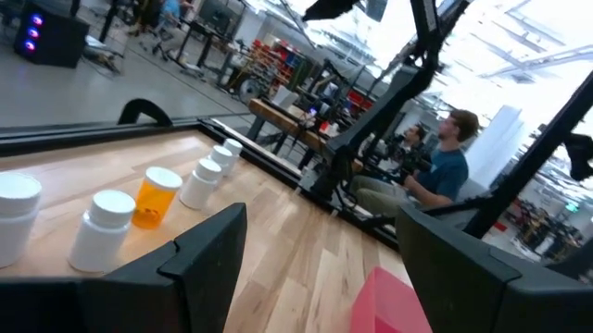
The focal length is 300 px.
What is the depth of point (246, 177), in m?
0.685
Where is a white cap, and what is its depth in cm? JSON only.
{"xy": [19, 185], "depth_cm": 23.3}
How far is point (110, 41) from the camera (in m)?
3.997
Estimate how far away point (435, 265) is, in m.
0.083
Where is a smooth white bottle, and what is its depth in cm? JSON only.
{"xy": [200, 184], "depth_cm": 44.6}
